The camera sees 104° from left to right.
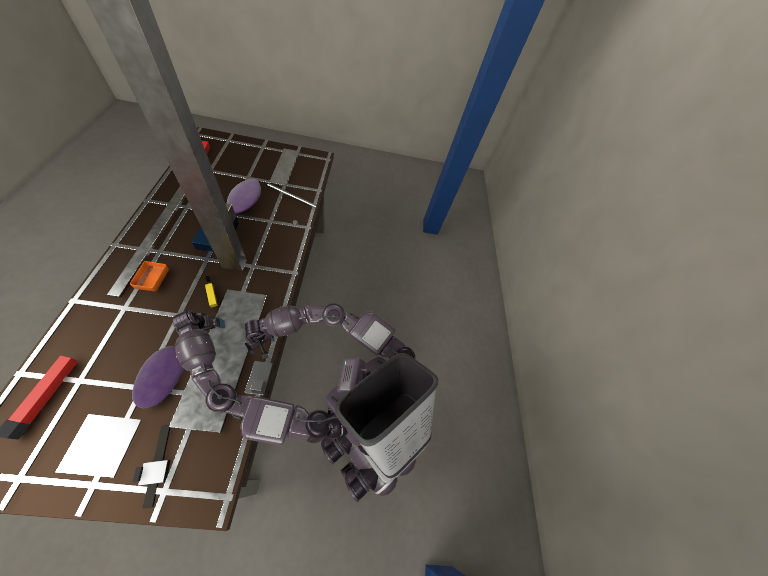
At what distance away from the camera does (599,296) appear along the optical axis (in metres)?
1.87

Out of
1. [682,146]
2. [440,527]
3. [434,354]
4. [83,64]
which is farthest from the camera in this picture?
[83,64]

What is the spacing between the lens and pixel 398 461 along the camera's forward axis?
1130 mm

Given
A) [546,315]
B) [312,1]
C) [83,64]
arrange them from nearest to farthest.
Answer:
[546,315] → [312,1] → [83,64]

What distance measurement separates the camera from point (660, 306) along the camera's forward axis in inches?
58.60

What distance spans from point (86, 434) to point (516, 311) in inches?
115.76

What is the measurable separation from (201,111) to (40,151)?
162.9 centimetres

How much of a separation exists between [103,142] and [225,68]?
1580 mm

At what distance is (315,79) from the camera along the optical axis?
11.145ft

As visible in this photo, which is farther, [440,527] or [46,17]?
[46,17]

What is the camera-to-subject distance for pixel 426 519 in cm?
201.7

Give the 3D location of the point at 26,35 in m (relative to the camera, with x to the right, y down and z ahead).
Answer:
(-3.256, -2.300, 2.749)

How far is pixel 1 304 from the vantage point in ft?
7.55

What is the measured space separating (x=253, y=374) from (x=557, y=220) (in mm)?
2419

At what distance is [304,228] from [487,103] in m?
1.61

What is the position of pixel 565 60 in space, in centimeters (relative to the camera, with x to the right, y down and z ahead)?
(158.2, -198.2, 263.0)

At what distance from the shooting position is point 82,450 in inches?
49.25

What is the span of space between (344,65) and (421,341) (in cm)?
303.1

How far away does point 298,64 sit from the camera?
3.29 metres

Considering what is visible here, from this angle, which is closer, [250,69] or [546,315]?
[546,315]

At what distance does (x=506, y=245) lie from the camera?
3.19m

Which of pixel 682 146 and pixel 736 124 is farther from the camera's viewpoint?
pixel 682 146

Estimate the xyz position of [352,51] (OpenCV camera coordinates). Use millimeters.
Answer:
(-328, -2464, 3145)
